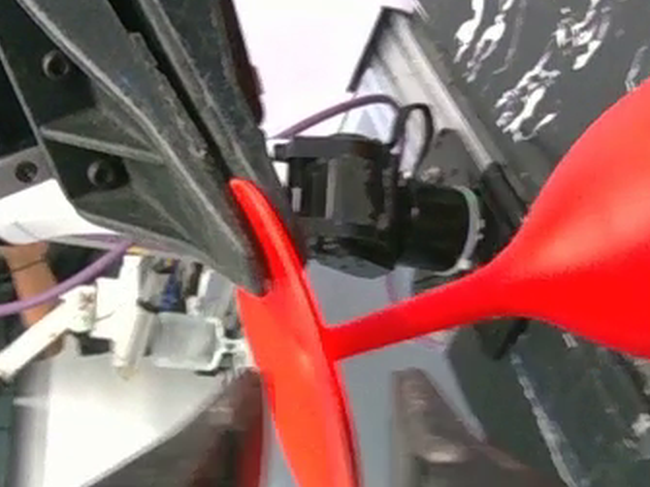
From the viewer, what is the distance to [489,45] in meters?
0.628

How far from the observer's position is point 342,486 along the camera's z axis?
15.1 cm

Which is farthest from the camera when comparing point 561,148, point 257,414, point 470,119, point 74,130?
point 470,119

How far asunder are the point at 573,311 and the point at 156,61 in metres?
0.103

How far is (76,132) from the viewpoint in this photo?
207 mm

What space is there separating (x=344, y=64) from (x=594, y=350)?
45.6 centimetres

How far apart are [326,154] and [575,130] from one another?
0.155 metres

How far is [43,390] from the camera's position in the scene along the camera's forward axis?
270.1 cm

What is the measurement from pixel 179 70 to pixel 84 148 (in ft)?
0.124

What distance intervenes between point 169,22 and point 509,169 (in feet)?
1.398

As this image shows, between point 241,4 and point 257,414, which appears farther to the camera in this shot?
point 241,4

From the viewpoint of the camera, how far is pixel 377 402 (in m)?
0.709

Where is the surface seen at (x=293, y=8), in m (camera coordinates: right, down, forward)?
(-0.028, -0.216, 0.788)

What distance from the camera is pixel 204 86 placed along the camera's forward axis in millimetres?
179

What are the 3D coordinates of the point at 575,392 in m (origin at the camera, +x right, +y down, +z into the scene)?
(0.145, 0.086, 0.476)

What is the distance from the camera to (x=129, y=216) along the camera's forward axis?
0.704 ft

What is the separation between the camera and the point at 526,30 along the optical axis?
585 mm

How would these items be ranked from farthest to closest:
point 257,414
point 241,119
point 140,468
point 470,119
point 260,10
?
point 260,10 → point 470,119 → point 241,119 → point 257,414 → point 140,468

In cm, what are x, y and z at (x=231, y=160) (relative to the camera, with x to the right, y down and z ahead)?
(-1.9, -1.7, 17.6)

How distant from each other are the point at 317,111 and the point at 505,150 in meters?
0.317

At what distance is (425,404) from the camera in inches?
4.64

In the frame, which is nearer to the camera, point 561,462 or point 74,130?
point 74,130

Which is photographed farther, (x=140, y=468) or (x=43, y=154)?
(x=43, y=154)
